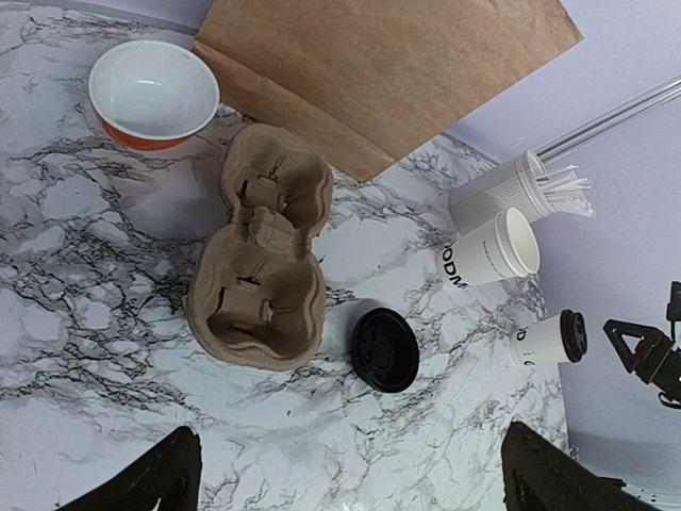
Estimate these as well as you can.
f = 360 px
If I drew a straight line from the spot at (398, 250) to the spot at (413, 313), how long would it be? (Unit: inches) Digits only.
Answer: 3.2
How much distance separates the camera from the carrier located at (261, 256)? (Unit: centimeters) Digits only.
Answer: 27.8
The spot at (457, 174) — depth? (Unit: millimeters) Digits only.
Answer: 629
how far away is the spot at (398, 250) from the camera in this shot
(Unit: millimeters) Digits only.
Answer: 451
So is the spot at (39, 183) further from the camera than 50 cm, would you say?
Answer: no
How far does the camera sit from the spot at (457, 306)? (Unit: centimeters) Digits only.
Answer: 49.5
